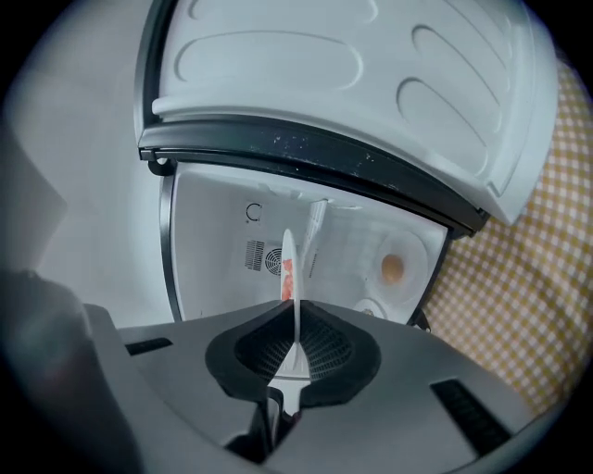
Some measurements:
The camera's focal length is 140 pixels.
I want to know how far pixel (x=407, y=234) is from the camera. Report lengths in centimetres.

About 24.1 cm.

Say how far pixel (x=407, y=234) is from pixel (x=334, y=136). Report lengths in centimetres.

About 25.7 cm.

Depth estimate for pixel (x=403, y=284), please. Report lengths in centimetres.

Around 23.0 cm.

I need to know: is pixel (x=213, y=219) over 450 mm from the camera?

Nope.

